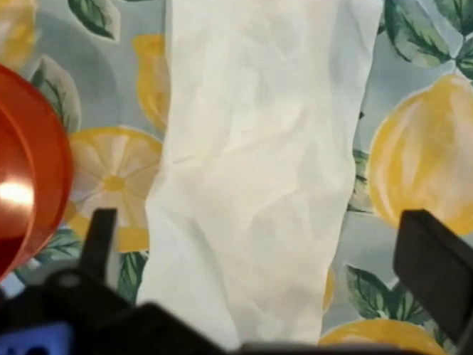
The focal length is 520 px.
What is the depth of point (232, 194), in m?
0.276
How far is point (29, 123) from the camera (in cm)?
23.6
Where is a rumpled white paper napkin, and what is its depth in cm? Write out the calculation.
Position in the image: (261, 137)
Endpoints: (163, 151), (354, 170)
Span in the image = sqrt((354 - 163)^2 + (170 - 151)^2) = 192 px
Physical span ≈ 9.7 cm
Depth = focal length * physical span / span in the image = 520 * 9.7 / 192 = 26.3 cm
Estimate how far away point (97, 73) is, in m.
0.284
